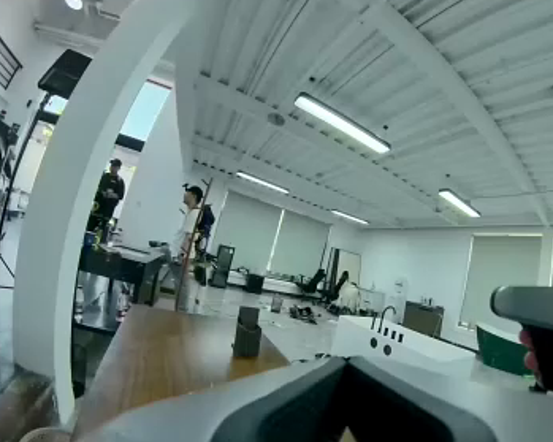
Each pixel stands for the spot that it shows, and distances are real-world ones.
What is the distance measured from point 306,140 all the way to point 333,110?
0.886 meters

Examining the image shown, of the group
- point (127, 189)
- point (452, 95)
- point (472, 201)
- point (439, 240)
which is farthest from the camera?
point (127, 189)

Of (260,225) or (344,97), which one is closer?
(344,97)

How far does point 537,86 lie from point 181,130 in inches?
179.94

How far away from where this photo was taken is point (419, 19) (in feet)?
3.950

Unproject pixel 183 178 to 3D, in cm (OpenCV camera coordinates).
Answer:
(-232.7, -105.5, 599.0)

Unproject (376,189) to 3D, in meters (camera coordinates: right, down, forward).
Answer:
(1.865, -0.627, 4.246)

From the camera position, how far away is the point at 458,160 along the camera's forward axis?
2491 mm

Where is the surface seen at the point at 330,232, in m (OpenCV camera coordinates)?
(1.391, 0.288, 6.122)

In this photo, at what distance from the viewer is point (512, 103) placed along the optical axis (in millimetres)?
1346

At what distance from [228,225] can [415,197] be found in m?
4.145

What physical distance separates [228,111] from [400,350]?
3.662 m

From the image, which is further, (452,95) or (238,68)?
(238,68)

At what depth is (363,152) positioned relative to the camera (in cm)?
321.1

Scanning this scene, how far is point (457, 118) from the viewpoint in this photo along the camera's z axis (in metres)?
1.885

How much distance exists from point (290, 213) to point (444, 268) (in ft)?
12.591

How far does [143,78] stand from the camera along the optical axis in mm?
1181

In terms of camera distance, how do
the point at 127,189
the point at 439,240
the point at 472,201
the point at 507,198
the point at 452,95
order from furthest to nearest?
the point at 127,189 → the point at 439,240 → the point at 472,201 → the point at 507,198 → the point at 452,95

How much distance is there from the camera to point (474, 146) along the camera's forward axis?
6.950 ft

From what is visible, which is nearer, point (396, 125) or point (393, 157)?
point (396, 125)

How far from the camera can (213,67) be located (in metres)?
2.537

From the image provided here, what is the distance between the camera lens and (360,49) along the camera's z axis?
1704 millimetres

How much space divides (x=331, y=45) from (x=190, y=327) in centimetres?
203.3
